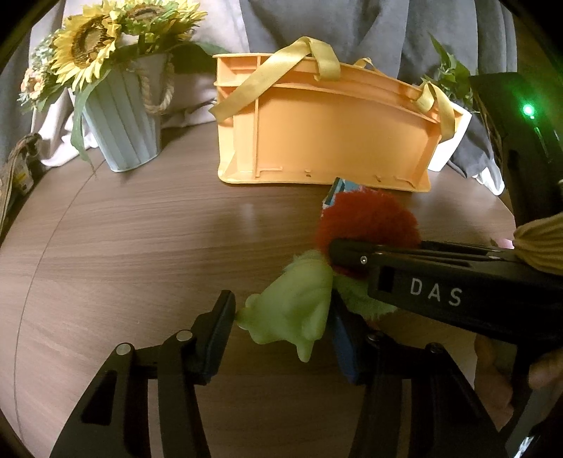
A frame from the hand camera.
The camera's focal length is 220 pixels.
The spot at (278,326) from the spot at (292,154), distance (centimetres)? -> Around 17.5 centimetres
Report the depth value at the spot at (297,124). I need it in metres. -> Around 0.188 metres
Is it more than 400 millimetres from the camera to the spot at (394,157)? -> No
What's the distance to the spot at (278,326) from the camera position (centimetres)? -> Around 10.2 centimetres
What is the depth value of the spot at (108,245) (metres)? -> Around 0.165 metres
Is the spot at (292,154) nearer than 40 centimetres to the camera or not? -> Yes
